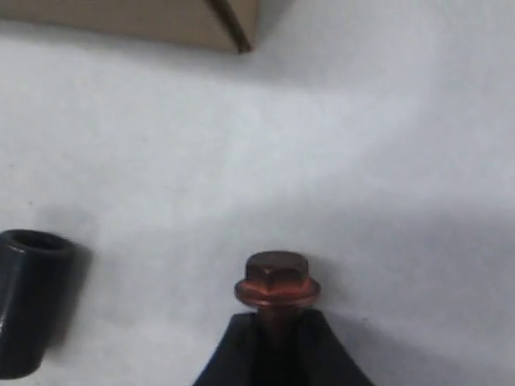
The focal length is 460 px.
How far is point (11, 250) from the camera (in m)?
0.105
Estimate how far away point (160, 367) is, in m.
0.122
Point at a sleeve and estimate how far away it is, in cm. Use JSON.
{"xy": [18, 304], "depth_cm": 10.7}
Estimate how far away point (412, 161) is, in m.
0.112
